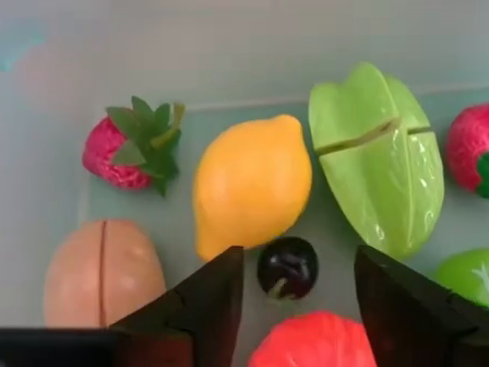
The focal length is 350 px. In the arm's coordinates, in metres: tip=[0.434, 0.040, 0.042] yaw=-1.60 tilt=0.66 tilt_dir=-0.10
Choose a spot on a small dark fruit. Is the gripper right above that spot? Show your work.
Small dark fruit: at (288, 268)
Going straight down, the gripper lands at: (292, 272)
Error right in the picture ≈ -0.001 m
Error up in the picture ≈ 0.002 m
Picture right, in the arm's axes = (cos(yaw), sin(yaw)) = (cos(-1.60), sin(-1.60)) = (-0.029, -1.000)
Picture up, in the arm's axes = (-sin(yaw), cos(yaw)) = (1.000, -0.029)
Move = error right · picture right + error up · picture up = -0.001 · (-0.029, -1.000) + 0.002 · (1.000, -0.029) = (0.002, 0.001) m
New position = tip + move = (0.434, 0.040) + (0.002, 0.001) = (0.436, 0.041) m
Length of the move = √(0.002² + 0.001²) = 0.002 m
Lined up (within 0.02 m)? 0.002 < 0.02, so yes
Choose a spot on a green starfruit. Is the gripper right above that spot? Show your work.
Green starfruit: at (376, 153)
Going straight down, the gripper lands at: (292, 272)
Error right in the picture ≈ 0.030 m
Error up in the picture ≈ 0.040 m
Picture right, in the arm's axes = (cos(yaw), sin(yaw)) = (cos(-1.60), sin(-1.60)) = (-0.029, -1.000)
Picture up, in the arm's axes = (-sin(yaw), cos(yaw)) = (1.000, -0.029)
Move = error right · picture right + error up · picture up = 0.030 · (-0.029, -1.000) + 0.040 · (1.000, -0.029) = (0.039, -0.031) m
New position = tip + move = (0.434, 0.040) + (0.039, -0.031) = (0.473, 0.009) m
Length of the move = √(0.039² + (-0.031)²) = 0.050 m
Lined up (within 0.02 m)? 0.050 ≥ 0.02, so no
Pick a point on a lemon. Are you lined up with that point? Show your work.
Lemon: at (250, 186)
Going straight down, the gripper lands at: (292, 272)
Error right in the picture ≈ -0.016 m
Error up in the picture ≈ 0.028 m
Picture right, in the arm's axes = (cos(yaw), sin(yaw)) = (cos(-1.60), sin(-1.60)) = (-0.029, -1.000)
Picture up, in the arm's axes = (-sin(yaw), cos(yaw)) = (1.000, -0.029)
Move = error right · picture right + error up · picture up = -0.016 · (-0.029, -1.000) + 0.028 · (1.000, -0.029) = (0.028, 0.015) m
New position = tip + move = (0.434, 0.040) + (0.028, 0.015) = (0.462, 0.055) m
Length of the move = √(0.028² + 0.015²) = 0.032 m
Lined up (within 0.02 m)? 0.032 ≥ 0.02, so no
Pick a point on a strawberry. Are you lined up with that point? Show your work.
Strawberry: at (130, 148)
Going straight down, the gripper lands at: (292, 272)
Error right in the picture ≈ -0.061 m
Error up in the picture ≈ 0.044 m
Picture right, in the arm's axes = (cos(yaw), sin(yaw)) = (cos(-1.60), sin(-1.60)) = (-0.029, -1.000)
Picture up, in the arm's axes = (-sin(yaw), cos(yaw)) = (1.000, -0.029)
Move = error right · picture right + error up · picture up = -0.061 · (-0.029, -1.000) + 0.044 · (1.000, -0.029) = (0.046, 0.060) m
New position = tip + move = (0.434, 0.040) + (0.046, 0.060) = (0.480, 0.100) m
Length of the move = √(0.046² + 0.060²) = 0.076 m
Lined up (within 0.02 m)? 0.076 ≥ 0.02, so no
